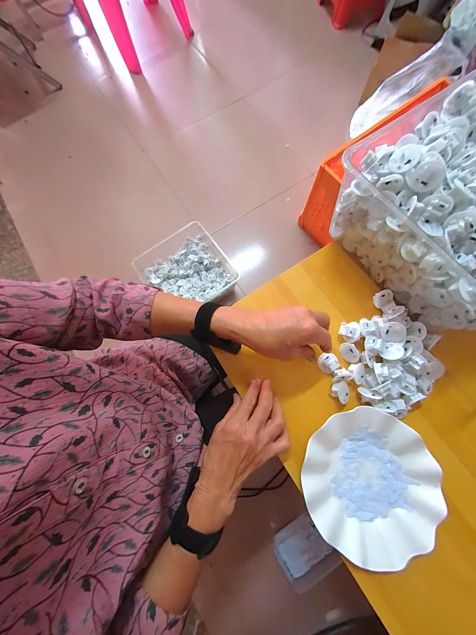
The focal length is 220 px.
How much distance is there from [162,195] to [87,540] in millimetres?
1592

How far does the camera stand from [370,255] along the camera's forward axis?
36.4 cm

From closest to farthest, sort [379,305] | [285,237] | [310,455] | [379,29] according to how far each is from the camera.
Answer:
1. [310,455]
2. [379,305]
3. [285,237]
4. [379,29]

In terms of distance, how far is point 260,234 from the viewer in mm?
1063

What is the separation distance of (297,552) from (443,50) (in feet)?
5.994

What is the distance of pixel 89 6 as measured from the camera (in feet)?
4.188

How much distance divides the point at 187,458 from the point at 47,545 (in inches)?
7.86

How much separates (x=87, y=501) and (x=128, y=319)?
190mm

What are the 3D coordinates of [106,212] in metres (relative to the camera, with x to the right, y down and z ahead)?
(-0.865, -0.689, 1.469)

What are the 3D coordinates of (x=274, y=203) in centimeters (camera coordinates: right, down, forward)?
(16.9, -53.1, 104.6)

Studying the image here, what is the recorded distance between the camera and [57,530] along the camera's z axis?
0.183 metres

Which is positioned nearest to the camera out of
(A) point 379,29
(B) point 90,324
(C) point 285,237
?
(B) point 90,324

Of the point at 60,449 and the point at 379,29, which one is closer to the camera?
the point at 60,449

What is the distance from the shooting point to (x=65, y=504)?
0.610ft

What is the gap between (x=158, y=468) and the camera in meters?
0.296

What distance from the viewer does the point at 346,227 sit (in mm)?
384

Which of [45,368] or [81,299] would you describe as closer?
[45,368]

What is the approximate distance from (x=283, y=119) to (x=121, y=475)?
178.2 cm

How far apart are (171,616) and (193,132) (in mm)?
1816

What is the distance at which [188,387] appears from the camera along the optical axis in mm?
466

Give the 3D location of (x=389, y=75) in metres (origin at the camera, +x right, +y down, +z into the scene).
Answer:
(0.631, -1.009, 0.931)

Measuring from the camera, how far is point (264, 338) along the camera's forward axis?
10.72 inches

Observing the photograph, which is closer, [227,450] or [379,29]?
[227,450]
